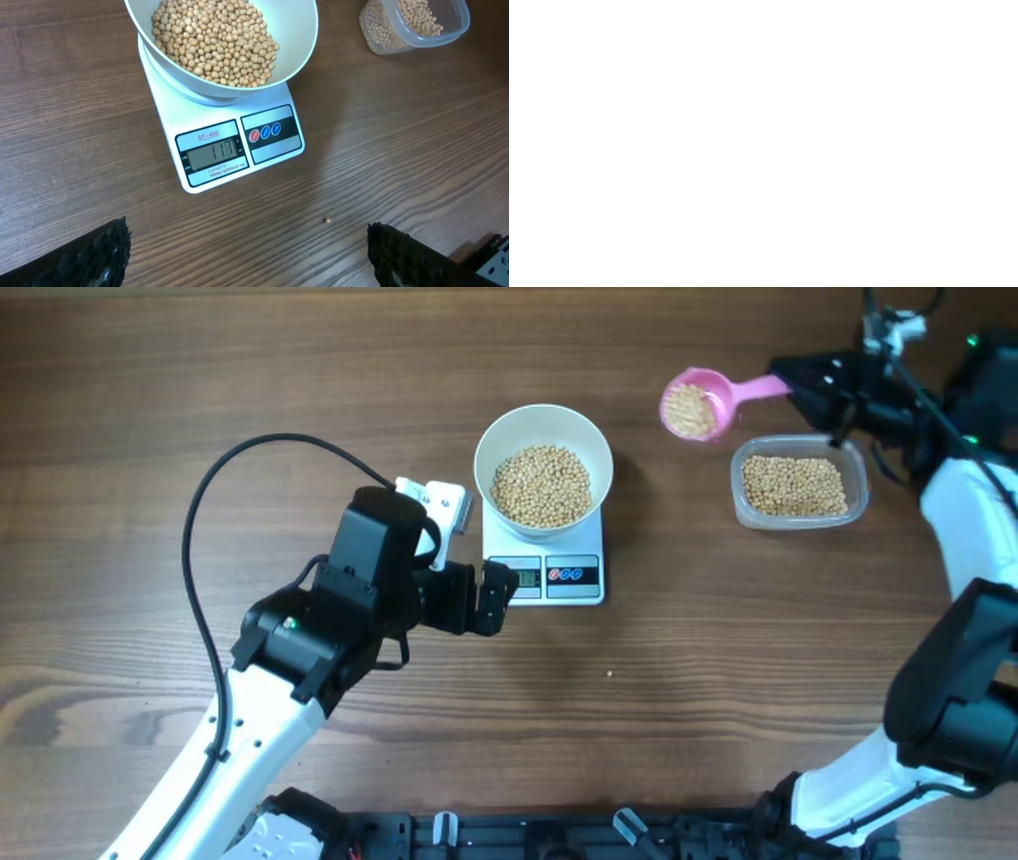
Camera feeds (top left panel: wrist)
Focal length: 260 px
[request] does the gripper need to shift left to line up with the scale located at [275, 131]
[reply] No
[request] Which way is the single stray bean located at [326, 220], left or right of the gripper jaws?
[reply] right
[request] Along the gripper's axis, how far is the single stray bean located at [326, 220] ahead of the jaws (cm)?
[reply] 17.7
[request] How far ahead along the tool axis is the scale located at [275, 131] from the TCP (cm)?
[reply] 20.5
